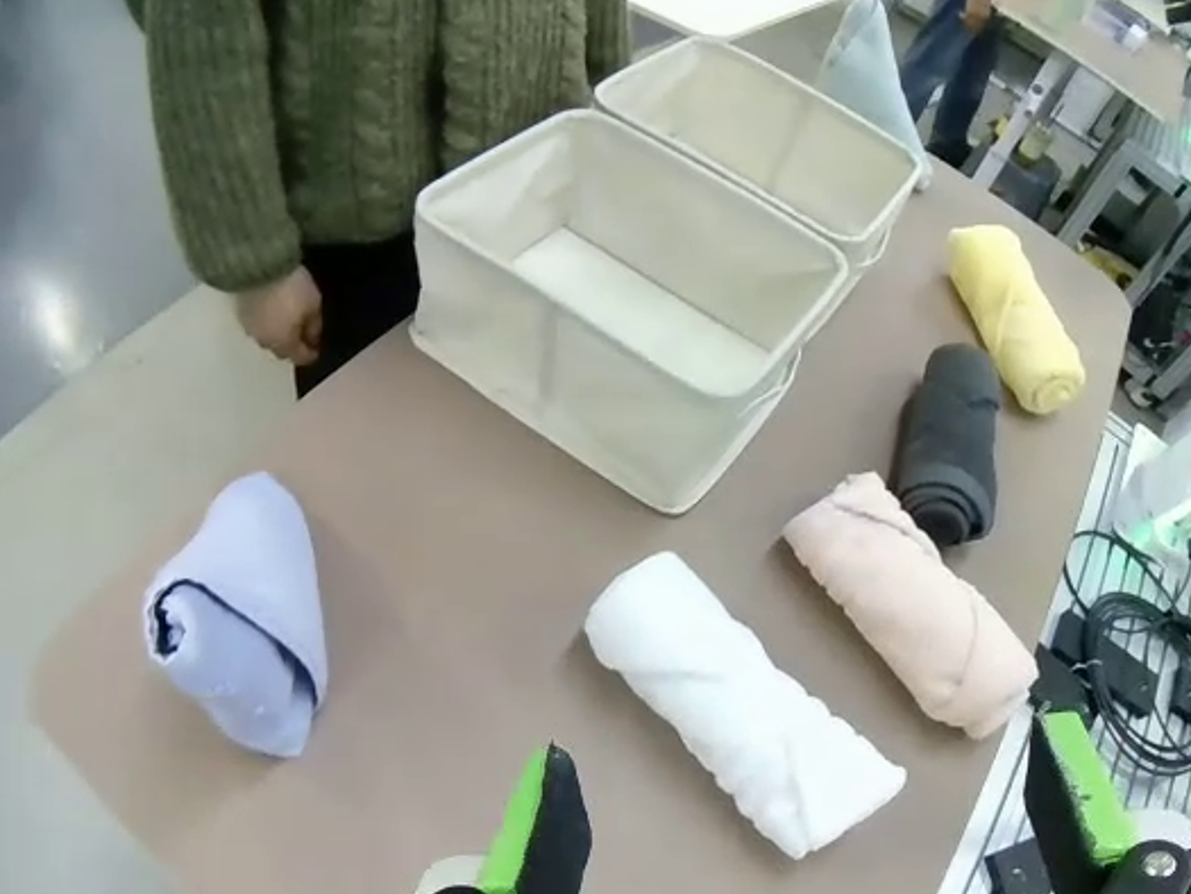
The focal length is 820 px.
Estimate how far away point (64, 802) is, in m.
1.006
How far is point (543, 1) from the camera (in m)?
0.588
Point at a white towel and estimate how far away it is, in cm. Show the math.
Location: (795, 765)
Endpoints: (607, 588), (854, 822)
Apparent size = sqrt((854 - 607)^2 + (822 - 588)^2) = 340 px
True size: about 20.7 cm
Distance from the camera = focal length * true size / apparent size = 820 * 20.7 / 340 = 49.9 cm
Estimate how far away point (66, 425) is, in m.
1.336
